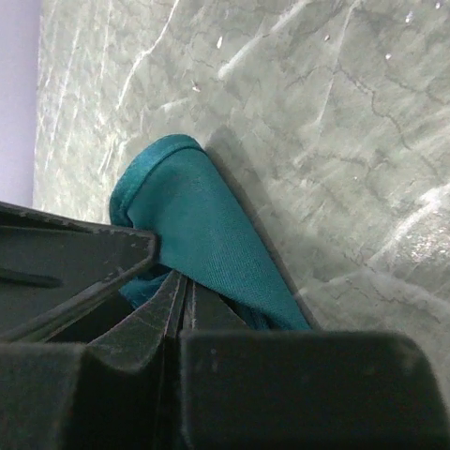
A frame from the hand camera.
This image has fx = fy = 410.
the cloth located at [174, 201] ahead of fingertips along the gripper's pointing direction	1.2 cm
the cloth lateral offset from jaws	left: 0.5 cm
